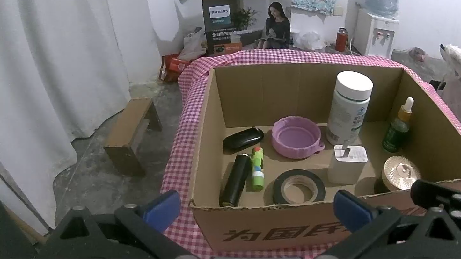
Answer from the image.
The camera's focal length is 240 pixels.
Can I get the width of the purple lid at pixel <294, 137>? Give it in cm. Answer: About 7.5 cm.
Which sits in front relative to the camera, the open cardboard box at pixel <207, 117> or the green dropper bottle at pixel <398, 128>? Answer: The open cardboard box.
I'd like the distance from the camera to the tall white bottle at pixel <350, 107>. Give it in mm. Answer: About 294 mm.
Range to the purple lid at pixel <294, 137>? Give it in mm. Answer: About 353 mm.
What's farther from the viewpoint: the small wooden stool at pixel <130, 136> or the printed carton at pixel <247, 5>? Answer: The printed carton.
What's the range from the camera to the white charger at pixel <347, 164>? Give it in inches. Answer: About 10.8 in.
